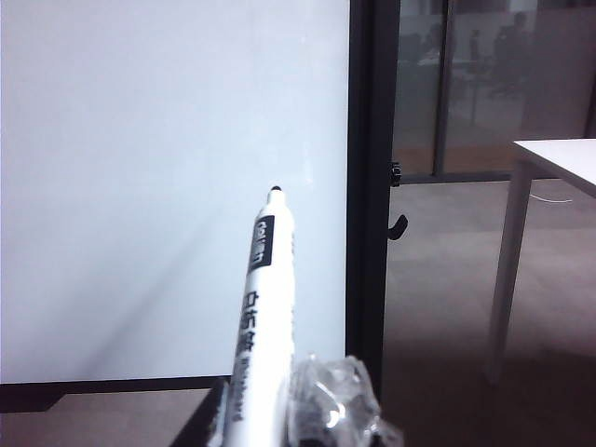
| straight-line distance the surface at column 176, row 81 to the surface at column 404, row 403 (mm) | 1280 |
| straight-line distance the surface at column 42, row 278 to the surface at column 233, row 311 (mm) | 187 |
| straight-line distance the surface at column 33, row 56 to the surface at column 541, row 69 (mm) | 3189 |
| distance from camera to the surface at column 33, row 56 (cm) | 33.4 |
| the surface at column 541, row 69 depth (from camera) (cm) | 282.0 |
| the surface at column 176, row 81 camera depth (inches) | 13.7 |
